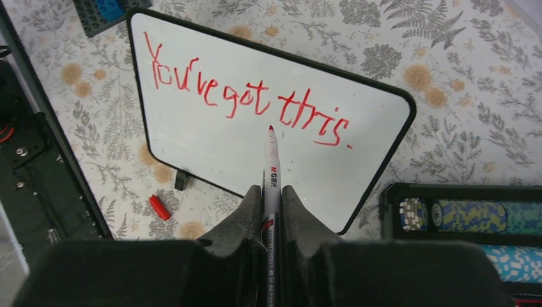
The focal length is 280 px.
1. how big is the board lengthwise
30.0 cm
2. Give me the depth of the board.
29.3 cm
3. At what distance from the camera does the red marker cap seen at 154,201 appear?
41.7 cm
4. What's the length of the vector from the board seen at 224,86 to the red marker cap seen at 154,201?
22.7 cm
